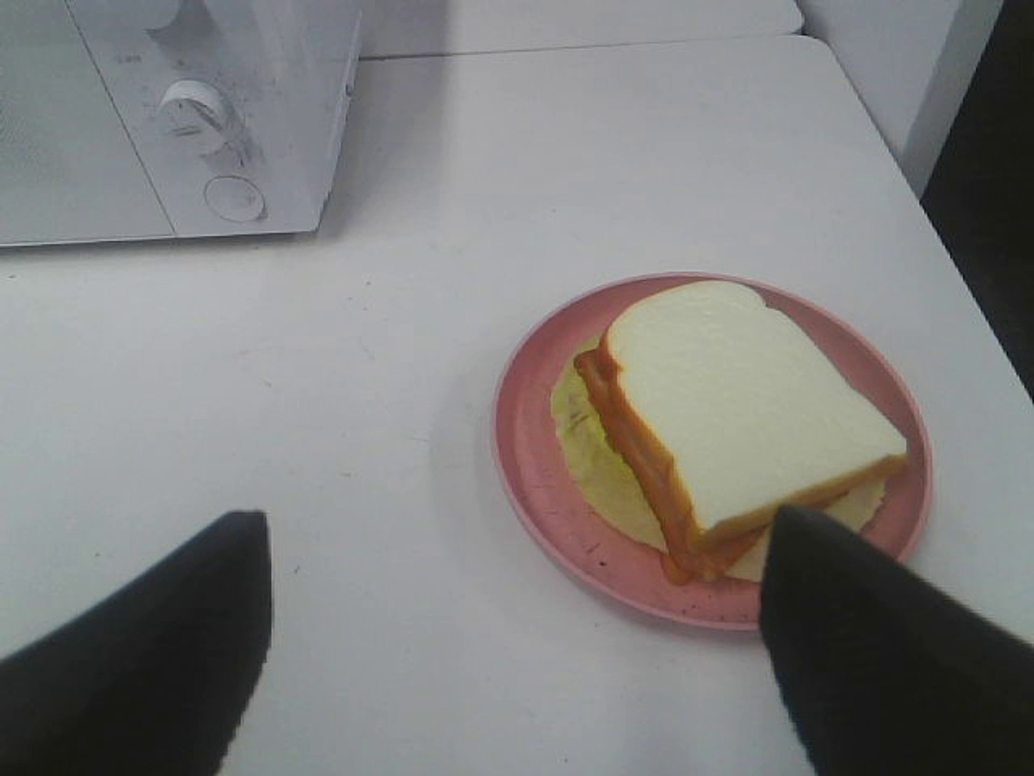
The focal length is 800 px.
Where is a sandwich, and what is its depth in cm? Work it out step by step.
Pixel: (722, 413)
Endpoints: (622, 529), (815, 345)
Size in pixels = √((815 - 622)² + (529 - 345)²) = 267 px
Physical size ≈ 13.2 cm
Depth = focal length · physical size / size in pixels = 800 · 13.2 / 267 = 39.6 cm
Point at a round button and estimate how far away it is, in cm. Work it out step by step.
Pixel: (235, 198)
Endpoints: (205, 199), (264, 199)
Size in pixels = 264 - 205 = 59 px
Physical size ≈ 3.5 cm
Depth = focal length · physical size / size in pixels = 800 · 3.5 / 59 = 47.5 cm
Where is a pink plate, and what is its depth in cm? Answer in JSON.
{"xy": [619, 566], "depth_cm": 37.0}
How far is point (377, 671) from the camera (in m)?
0.352
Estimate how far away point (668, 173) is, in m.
0.578
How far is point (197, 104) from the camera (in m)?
0.435
